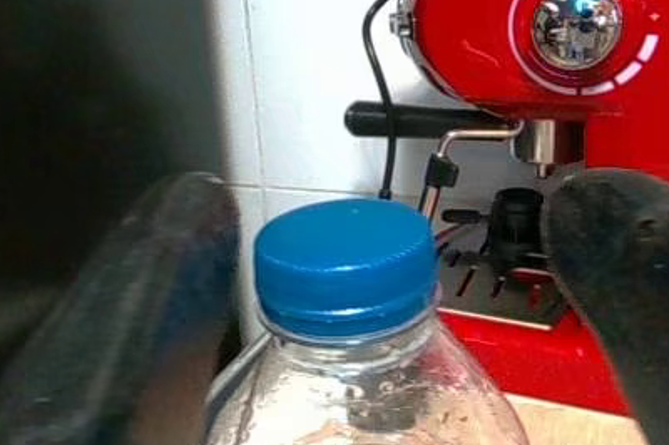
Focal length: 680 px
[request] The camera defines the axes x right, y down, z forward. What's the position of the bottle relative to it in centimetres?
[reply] (0.3, 5.2, 12.0)
